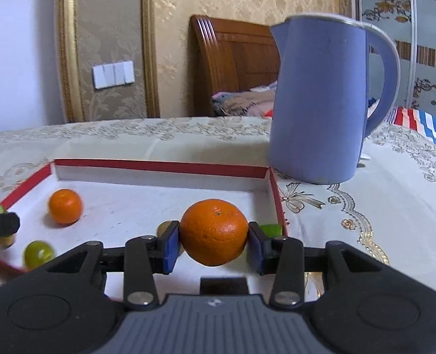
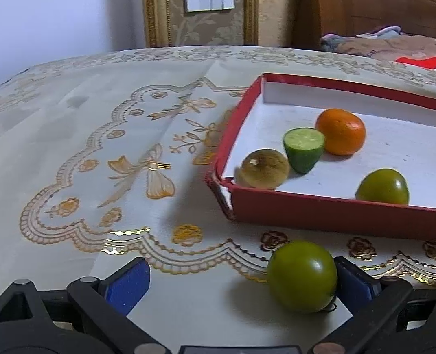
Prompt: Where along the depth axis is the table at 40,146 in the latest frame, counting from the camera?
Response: About 28.0 centimetres.

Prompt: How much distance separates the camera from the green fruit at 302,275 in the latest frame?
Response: About 11.5 centimetres from the camera.

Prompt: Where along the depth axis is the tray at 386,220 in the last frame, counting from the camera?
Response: Its depth is about 15.4 centimetres.

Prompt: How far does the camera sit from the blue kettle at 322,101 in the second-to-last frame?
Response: 29.4 centimetres.

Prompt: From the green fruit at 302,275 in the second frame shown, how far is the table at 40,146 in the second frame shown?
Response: Looks like 28.5 centimetres.

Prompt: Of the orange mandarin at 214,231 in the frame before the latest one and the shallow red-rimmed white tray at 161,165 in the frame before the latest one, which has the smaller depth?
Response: That would be the orange mandarin.

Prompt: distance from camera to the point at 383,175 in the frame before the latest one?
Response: 34.4 centimetres, roughly.

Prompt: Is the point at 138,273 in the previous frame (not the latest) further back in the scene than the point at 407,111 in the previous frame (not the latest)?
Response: No.

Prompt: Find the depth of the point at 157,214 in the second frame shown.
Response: I'd estimate 19.4 centimetres.

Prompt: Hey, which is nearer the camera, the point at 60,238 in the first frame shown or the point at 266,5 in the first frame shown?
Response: The point at 60,238 in the first frame shown is the nearer one.

